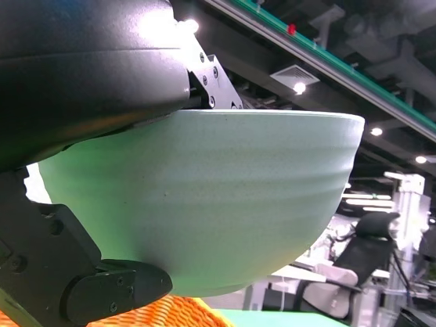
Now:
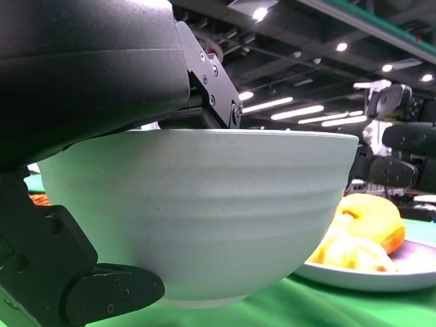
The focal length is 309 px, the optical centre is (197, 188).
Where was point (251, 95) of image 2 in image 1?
hidden
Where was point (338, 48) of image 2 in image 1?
[373, 132]
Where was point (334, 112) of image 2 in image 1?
[361, 191]
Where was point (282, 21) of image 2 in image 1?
[321, 98]
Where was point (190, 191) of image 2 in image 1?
moved
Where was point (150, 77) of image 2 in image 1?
moved
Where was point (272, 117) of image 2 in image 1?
hidden
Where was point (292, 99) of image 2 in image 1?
hidden
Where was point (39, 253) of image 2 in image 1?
on the gripper
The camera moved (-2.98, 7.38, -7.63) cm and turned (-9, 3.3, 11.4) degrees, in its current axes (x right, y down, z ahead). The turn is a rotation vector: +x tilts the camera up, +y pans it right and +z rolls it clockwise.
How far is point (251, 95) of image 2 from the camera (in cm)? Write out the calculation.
Match in image 1: hidden, so can't triangulate
Depth by eye ≈ 542.3 cm
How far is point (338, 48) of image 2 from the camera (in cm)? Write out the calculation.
Match in image 1: (373, 132)
Lens distortion: small
With the camera's turn undone = (373, 132) rotated by (9, -3.3, -11.4) degrees = (339, 49)
Shift in x = 339 - 338 = 1 px, too small to triangulate
Depth by eye ≈ 419.7 cm
